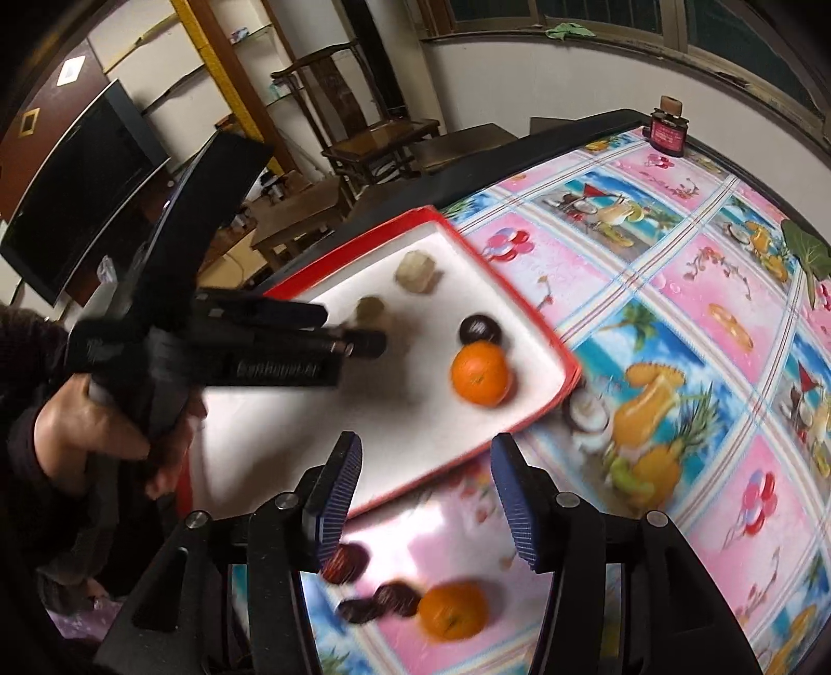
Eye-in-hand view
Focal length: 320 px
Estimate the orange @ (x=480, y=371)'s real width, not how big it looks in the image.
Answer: That'd be about 3.5 cm.
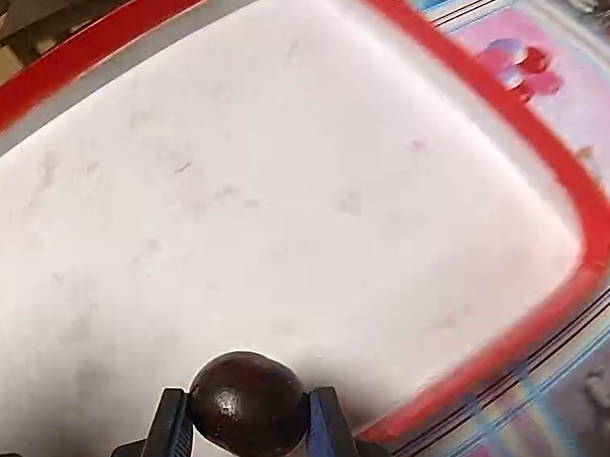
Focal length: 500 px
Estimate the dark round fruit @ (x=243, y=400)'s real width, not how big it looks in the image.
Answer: That'd be about 3.0 cm.
